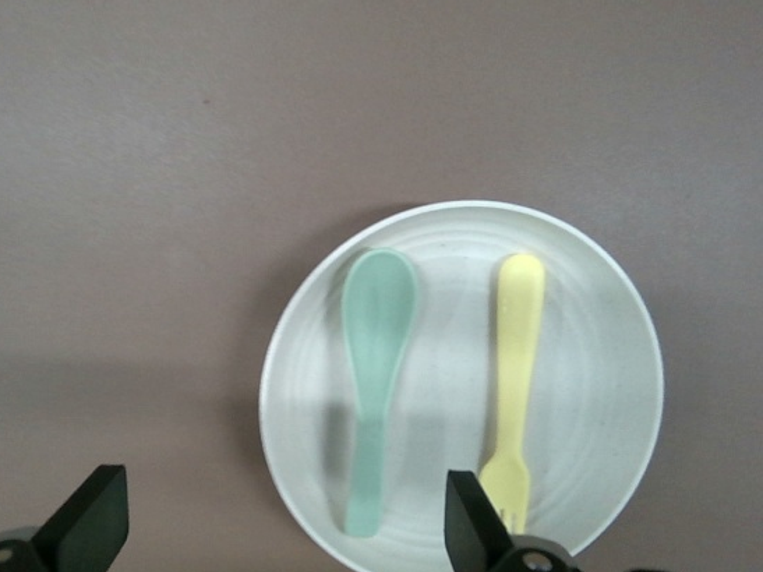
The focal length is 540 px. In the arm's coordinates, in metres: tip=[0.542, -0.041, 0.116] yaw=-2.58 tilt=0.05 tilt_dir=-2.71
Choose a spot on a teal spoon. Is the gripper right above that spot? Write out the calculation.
Teal spoon: at (380, 293)
Going straight down, the gripper lands at: (290, 396)
Error right in the picture ≈ 0.045 m
Error up in the picture ≈ 0.052 m
Picture right, in the arm's axes = (cos(yaw), sin(yaw)) = (cos(-2.58), sin(-2.58)) = (-0.846, -0.533)
Picture up, in the arm's axes = (-sin(yaw), cos(yaw)) = (0.533, -0.846)
Move = error right × picture right + error up × picture up = 0.045 × (-0.846, -0.533) + 0.052 × (0.533, -0.846) = (-0.010, -0.068) m
Goal = tip + move = (0.542, -0.041) + (-0.010, -0.068) = (0.532, -0.109) m
Distance to move = √((-0.010)² + (-0.068)²) = 0.069 m
Lined up (within 0.02 m)? 0.069 ≥ 0.02, so no
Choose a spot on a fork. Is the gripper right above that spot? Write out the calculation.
Fork: at (504, 477)
Going straight down, the gripper lands at: (290, 396)
Error right in the picture ≈ 0.113 m
Error up in the picture ≈ -0.048 m
Picture right, in the arm's axes = (cos(yaw), sin(yaw)) = (cos(-2.58), sin(-2.58)) = (-0.846, -0.533)
Picture up, in the arm's axes = (-sin(yaw), cos(yaw)) = (0.533, -0.846)
Move = error right × picture right + error up × picture up = 0.113 × (-0.846, -0.533) + (-0.048) × (0.533, -0.846) = (-0.121, -0.020) m
Goal = tip + move = (0.542, -0.041) + (-0.121, -0.020) = (0.421, -0.061) m
Distance to move = √((-0.121)² + (-0.020)²) = 0.123 m
Lined up (within 0.02 m)? 0.123 ≥ 0.02, so no
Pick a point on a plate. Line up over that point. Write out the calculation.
Plate: at (597, 394)
Going straight down, the gripper lands at: (290, 396)
Error right in the picture ≈ 0.163 m
Error up in the picture ≈ -0.006 m
Picture right, in the arm's axes = (cos(yaw), sin(yaw)) = (cos(-2.58), sin(-2.58)) = (-0.846, -0.533)
Picture up, in the arm's axes = (-sin(yaw), cos(yaw)) = (0.533, -0.846)
Move = error right × picture right + error up × picture up = 0.163 × (-0.846, -0.533) + (-0.006) × (0.533, -0.846) = (-0.141, -0.082) m
Goal = tip + move = (0.542, -0.041) + (-0.141, -0.082) = (0.401, -0.123) m
Distance to move = √((-0.141)² + (-0.082)²) = 0.163 m
Already lined up (within 0.02 m)? 0.163 ≥ 0.02, so no
